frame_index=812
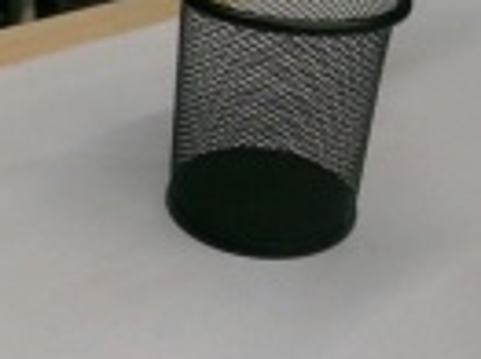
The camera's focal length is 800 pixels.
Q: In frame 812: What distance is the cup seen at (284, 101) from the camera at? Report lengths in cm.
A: 28.9 centimeters
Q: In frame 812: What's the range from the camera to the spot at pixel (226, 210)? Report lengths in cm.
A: 31.8 centimeters
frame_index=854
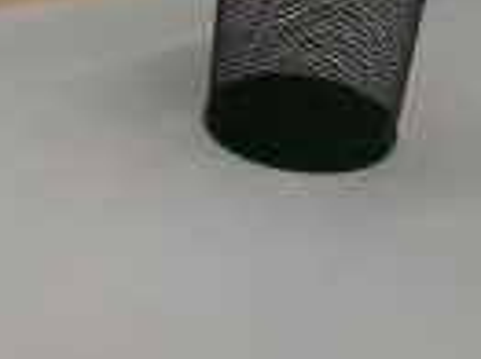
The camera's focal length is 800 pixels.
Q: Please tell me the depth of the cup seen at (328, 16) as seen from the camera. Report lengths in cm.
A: 29.0 centimeters
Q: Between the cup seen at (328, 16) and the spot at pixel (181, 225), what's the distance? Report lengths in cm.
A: 9.1 centimeters
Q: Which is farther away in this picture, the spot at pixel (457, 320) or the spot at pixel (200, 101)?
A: The spot at pixel (200, 101)
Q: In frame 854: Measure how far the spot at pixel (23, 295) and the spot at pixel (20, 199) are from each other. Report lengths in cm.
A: 5.3 centimeters
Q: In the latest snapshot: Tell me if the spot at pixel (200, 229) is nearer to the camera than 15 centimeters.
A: Nope
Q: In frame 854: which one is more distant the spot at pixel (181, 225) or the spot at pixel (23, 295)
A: The spot at pixel (181, 225)
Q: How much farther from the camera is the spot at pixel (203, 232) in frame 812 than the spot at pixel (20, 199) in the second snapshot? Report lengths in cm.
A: 4.7 centimeters
